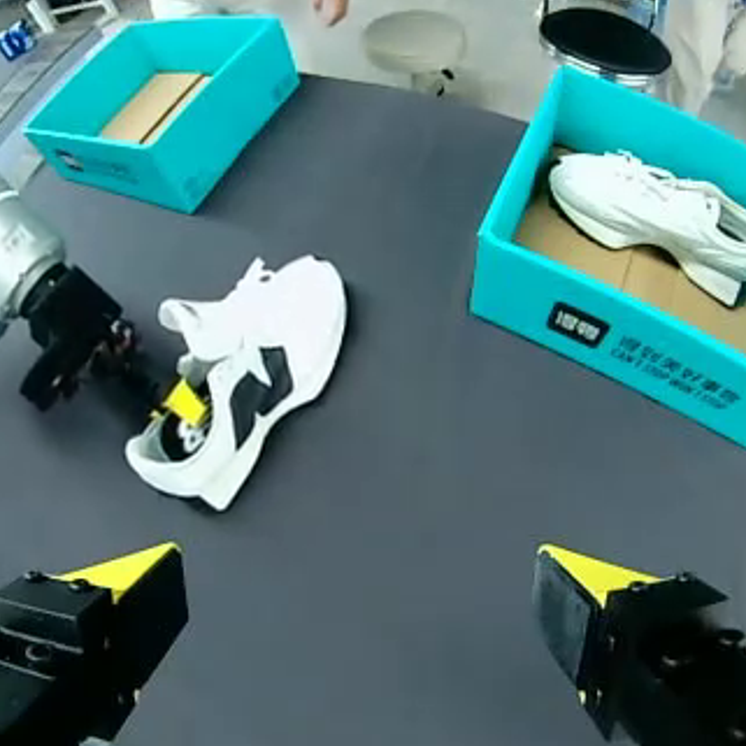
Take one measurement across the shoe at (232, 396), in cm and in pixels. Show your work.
True size ~ 24.7 cm
Edge pixels: (206, 502), (265, 270)
Apparent size = sqrt((265 - 206)**2 + (502 - 270)**2) = 239 px
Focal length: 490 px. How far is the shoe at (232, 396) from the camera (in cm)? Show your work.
Distance = focal length * true size / apparent size = 490 * 24.7 / 239 = 50.6 cm
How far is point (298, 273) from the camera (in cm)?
50.6
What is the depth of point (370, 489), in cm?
47.5
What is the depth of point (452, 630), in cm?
41.7
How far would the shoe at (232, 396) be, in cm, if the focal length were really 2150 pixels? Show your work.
Distance = focal length * true size / apparent size = 2150 * 24.7 / 239 = 222.2 cm
